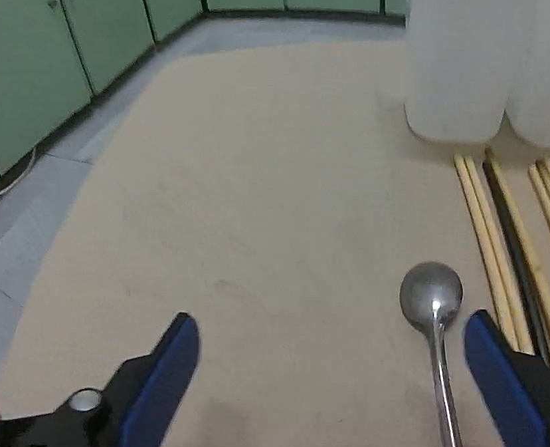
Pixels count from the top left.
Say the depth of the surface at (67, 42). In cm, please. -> 119.3
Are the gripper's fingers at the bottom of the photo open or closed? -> Open
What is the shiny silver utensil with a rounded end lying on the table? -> A metal spoon
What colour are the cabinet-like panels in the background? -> Light green
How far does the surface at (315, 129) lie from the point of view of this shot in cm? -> 26.5
